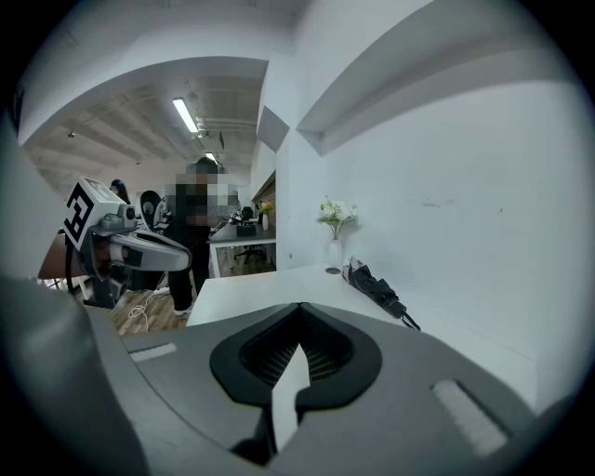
distance from camera to the spot at (358, 264): 44.6 cm
distance from camera to the spot at (352, 285): 43.8 cm
distance from camera to the spot at (301, 191): 75.0 cm
distance from camera to the spot at (383, 126): 36.1 cm
distance from camera to the spot at (334, 253): 59.0 cm
distance from camera to the spot at (219, 152): 392.6 cm
the spot at (267, 252) distance from lens: 266.2 cm
